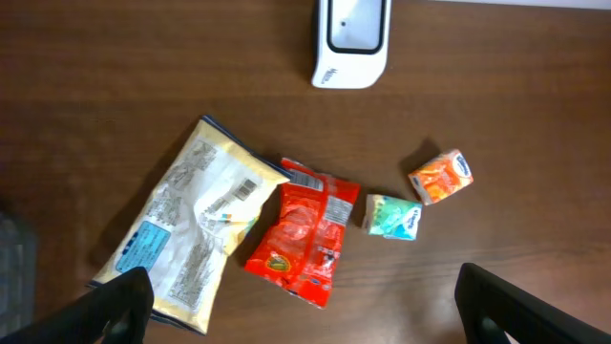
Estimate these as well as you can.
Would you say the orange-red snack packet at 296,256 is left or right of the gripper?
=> left
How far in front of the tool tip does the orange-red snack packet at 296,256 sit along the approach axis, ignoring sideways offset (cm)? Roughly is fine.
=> 22 centimetres
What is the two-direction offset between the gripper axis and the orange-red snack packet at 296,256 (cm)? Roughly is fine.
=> 1 centimetre to the left and 18 centimetres down
